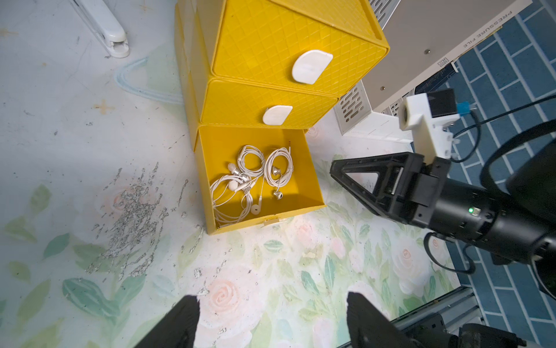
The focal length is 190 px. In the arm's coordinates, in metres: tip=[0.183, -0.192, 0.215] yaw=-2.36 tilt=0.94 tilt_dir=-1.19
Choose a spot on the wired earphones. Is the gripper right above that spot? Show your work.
Wired earphones: pixel (249, 177)
Going straight down, the gripper lands at: (200, 278)
Error right in the image ≈ 0.057 m
Error up in the image ≈ 0.141 m
Image right, in the arm's axes = (cos(yaw), sin(yaw)) = (cos(-2.36), sin(-2.36)) = (-0.710, -0.704)
Image up, in the arm's axes = (-sin(yaw), cos(yaw)) = (0.704, -0.710)
Move = error right × image right + error up × image up = 0.057 × (-0.710, -0.704) + 0.141 × (0.704, -0.710) = (0.059, -0.140) m
Target = tip + move = (0.183, -0.192) + (0.059, -0.140) = (0.242, -0.332) m
Distance to move = √(0.059² + (-0.140)²) = 0.152 m
Lined up (within 0.02 m)? 0.152 ≥ 0.02, so no
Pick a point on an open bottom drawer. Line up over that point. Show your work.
Open bottom drawer: pixel (310, 180)
Going straight down, the gripper lands at: (200, 278)
Error right in the image ≈ 0.161 m
Error up in the image ≈ 0.145 m
Image right, in the arm's axes = (cos(yaw), sin(yaw)) = (cos(-2.36), sin(-2.36)) = (-0.710, -0.704)
Image up, in the arm's axes = (-sin(yaw), cos(yaw)) = (0.704, -0.710)
Move = error right × image right + error up × image up = 0.161 × (-0.710, -0.704) + 0.145 × (0.704, -0.710) = (-0.012, -0.216) m
Target = tip + move = (0.183, -0.192) + (-0.012, -0.216) = (0.171, -0.408) m
Distance to move = √((-0.012)² + (-0.216)²) = 0.216 m
Lined up before the move (within 0.02 m)? 0.216 ≥ 0.02, so no
